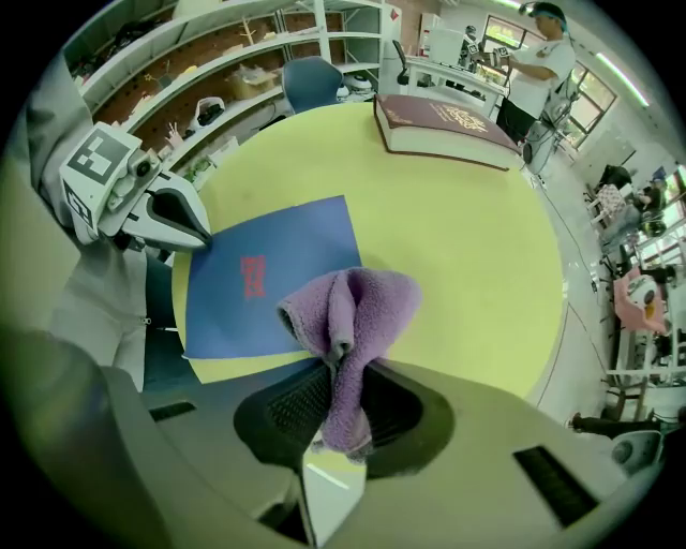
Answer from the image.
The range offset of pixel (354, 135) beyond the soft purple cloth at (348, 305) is 10.8 cm.
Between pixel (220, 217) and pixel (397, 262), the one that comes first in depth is pixel (397, 262).
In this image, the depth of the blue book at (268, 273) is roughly 15.5 cm.
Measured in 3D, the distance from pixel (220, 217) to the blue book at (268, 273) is 13.7 cm.
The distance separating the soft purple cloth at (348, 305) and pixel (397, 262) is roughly 6.8 cm.
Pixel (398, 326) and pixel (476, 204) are 19.2 cm apart.
